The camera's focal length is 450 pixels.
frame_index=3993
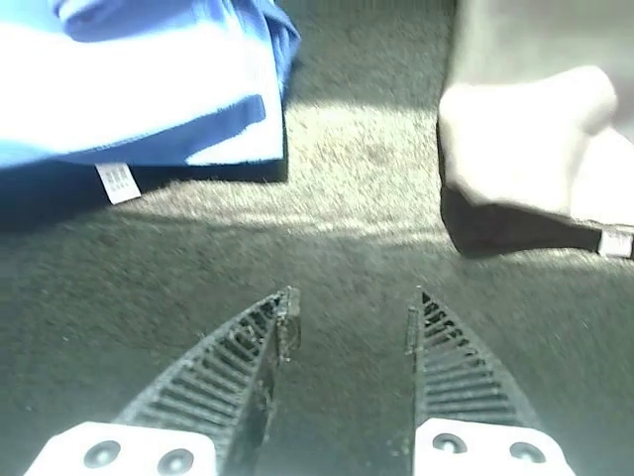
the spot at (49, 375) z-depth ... 20.8 centimetres
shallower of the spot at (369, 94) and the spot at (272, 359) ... The spot at (272, 359)
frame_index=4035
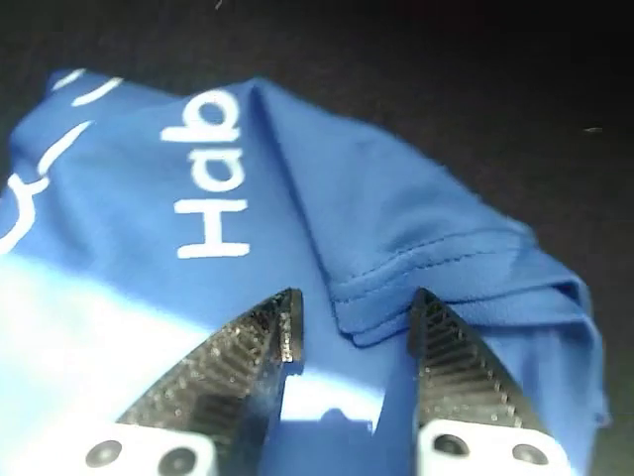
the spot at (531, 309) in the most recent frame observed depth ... 13.1 centimetres
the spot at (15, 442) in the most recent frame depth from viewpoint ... 12.4 centimetres
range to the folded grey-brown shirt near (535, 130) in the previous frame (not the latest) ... 20.9 centimetres
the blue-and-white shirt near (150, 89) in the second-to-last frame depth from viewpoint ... 21.5 centimetres
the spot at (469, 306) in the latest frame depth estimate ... 13.4 centimetres
